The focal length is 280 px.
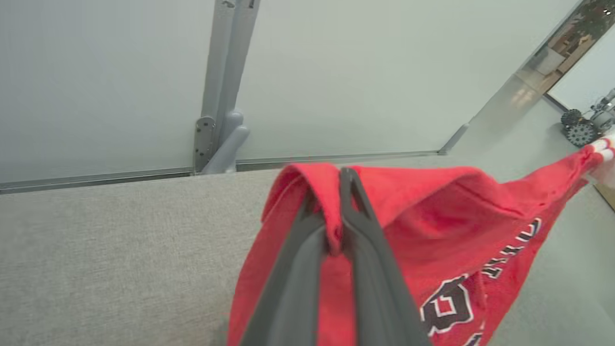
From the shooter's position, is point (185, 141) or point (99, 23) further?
point (185, 141)

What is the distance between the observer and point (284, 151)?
2.631 feet

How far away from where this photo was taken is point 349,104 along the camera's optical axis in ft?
2.47

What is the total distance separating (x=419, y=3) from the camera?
0.58 meters

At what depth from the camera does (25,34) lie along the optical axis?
371 millimetres

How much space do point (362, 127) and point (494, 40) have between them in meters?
0.46

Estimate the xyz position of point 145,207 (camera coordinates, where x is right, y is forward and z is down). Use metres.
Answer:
(-0.160, 0.289, 0.034)

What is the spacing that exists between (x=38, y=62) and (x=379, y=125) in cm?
77.9

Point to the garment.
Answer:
[448, 221]

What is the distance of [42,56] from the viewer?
399 mm

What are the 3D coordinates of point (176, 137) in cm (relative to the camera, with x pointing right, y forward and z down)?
(-27.6, 61.0, -7.6)

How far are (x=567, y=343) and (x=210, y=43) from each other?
717mm

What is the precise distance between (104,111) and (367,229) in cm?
57.6

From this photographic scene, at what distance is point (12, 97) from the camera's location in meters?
0.42

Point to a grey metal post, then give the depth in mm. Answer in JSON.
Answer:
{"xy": [230, 77], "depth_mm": 560}

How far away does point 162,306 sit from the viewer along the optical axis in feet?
0.76

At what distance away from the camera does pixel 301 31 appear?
0.54 metres

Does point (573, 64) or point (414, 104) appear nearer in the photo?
point (414, 104)

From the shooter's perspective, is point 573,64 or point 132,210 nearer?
point 132,210
